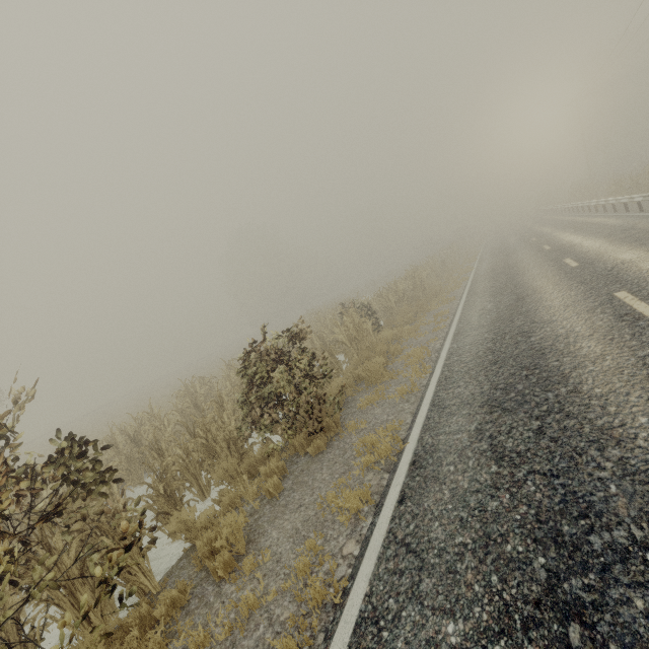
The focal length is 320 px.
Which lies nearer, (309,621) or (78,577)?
(309,621)

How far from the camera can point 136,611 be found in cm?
382

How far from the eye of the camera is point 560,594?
2.24 meters

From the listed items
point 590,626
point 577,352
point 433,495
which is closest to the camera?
point 590,626

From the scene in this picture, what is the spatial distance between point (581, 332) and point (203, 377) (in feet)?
44.2

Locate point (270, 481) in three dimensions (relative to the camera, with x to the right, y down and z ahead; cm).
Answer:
(-91, 264, 547)

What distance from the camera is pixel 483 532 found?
295 cm

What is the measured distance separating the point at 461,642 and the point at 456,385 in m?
4.23

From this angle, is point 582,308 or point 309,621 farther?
point 582,308

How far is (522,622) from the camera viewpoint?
7.19ft

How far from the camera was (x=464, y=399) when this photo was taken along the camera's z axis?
5.43 m

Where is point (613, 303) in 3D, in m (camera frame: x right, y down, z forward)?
(5.61, -0.40, 6.31)

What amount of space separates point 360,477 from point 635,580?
327 centimetres

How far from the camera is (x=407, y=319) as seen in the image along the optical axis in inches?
554

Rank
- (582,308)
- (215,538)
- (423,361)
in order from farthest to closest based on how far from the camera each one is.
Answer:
1. (423,361)
2. (582,308)
3. (215,538)

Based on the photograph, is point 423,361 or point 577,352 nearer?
point 577,352

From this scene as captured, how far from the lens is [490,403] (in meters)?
4.95

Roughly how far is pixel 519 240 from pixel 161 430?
83.1ft

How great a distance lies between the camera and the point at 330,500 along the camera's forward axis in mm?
4633

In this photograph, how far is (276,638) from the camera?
3088mm

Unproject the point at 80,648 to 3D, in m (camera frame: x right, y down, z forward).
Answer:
(-2.46, 3.27, 3.27)
